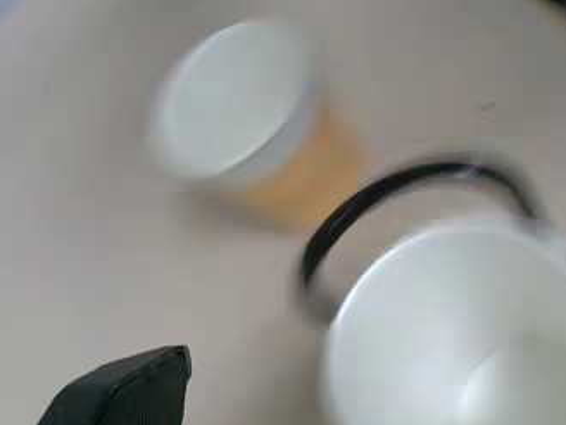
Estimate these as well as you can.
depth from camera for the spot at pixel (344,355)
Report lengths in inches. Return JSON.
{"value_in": 8.2}
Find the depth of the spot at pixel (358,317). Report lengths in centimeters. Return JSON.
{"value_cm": 21.2}
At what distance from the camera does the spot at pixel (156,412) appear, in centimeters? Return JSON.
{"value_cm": 9.0}
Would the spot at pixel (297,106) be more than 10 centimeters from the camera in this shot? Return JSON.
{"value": true}
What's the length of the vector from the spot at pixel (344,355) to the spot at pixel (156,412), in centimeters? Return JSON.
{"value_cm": 12.5}
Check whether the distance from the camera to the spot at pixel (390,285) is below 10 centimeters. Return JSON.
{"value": false}
